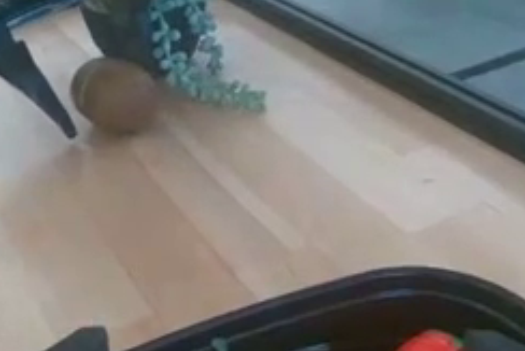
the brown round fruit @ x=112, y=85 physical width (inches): 2.5
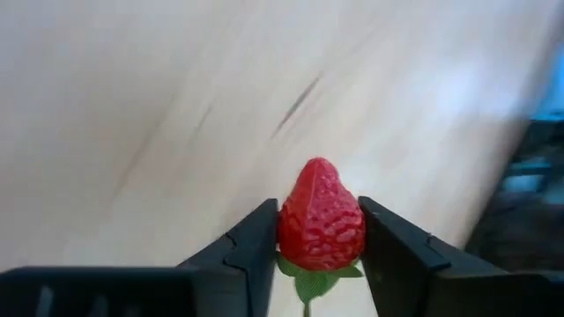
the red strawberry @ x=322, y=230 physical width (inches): 1.1
